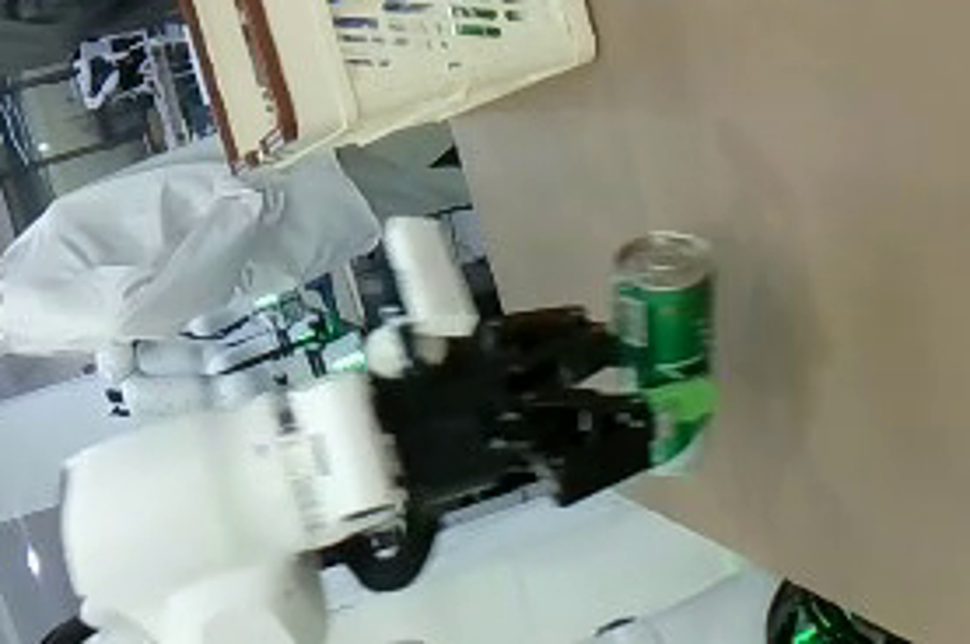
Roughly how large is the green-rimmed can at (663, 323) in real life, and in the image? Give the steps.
Real span ≈ 12.6 cm
Edge pixels: (663, 232), (663, 467)
Span in the image = 467 - 232 = 235 px
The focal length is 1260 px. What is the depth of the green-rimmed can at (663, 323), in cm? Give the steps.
Depth = focal length × real span / span in the image = 1260 × 12.6 / 235 = 67.6 cm
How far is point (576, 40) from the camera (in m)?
0.758
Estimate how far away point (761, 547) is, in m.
0.772
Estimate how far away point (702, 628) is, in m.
1.021
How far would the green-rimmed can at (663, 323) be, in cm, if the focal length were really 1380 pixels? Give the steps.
Depth = focal length × real span / span in the image = 1380 × 12.6 / 235 = 74.0 cm
